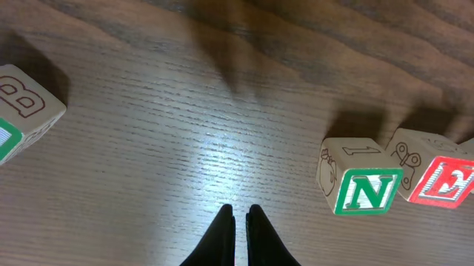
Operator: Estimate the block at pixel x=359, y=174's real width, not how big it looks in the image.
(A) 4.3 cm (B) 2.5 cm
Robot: (A)
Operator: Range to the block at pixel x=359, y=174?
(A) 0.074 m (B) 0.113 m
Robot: (B)
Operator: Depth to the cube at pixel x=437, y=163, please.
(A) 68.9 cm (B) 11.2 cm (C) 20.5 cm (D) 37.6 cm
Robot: (B)
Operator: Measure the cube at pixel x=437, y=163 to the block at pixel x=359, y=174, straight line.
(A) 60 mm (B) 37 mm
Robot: (B)
